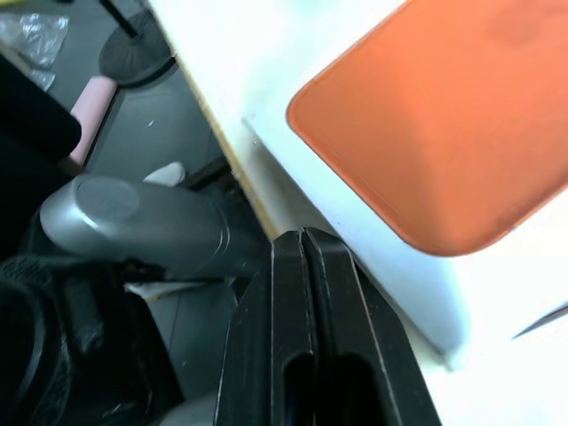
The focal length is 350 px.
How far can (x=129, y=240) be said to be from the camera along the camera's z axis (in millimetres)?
312

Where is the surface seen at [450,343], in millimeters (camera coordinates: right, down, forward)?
(34, 27, 70)

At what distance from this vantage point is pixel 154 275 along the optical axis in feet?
1.183

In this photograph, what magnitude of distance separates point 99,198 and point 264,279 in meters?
0.293

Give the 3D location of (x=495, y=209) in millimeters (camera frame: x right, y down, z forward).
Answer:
(49, 0, 79)

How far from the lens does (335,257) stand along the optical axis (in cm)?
7.0

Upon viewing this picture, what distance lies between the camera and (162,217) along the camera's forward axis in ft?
1.111

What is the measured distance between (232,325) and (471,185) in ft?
0.209

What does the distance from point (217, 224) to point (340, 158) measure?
0.302 meters

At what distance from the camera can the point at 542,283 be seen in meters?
0.069

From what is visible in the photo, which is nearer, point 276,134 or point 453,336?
point 453,336

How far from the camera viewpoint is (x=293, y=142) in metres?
0.109

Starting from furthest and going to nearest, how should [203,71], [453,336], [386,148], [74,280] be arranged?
[74,280] → [203,71] → [386,148] → [453,336]

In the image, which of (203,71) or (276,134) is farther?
(203,71)

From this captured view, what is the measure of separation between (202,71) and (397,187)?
11.8 centimetres

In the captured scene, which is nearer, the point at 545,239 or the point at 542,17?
the point at 545,239

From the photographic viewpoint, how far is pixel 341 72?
115mm

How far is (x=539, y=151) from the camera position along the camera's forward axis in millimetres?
83

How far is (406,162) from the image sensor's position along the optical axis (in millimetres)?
92

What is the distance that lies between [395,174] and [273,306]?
0.165 ft

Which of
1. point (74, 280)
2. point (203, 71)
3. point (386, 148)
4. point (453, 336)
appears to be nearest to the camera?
point (453, 336)

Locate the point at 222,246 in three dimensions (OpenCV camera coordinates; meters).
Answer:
(-0.065, 0.040, 0.391)
